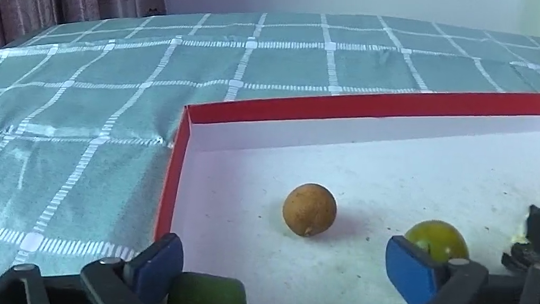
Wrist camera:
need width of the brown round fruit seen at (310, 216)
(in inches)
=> 1.1 inches
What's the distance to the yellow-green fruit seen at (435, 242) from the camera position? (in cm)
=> 15.0 centimeters
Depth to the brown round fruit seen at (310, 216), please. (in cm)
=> 19.1 centimeters
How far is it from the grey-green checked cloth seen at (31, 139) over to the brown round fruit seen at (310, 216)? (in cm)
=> 23.8 centimeters
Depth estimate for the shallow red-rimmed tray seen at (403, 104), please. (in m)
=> 0.271 meters
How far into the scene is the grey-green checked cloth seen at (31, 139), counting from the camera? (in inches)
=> 10.8 inches
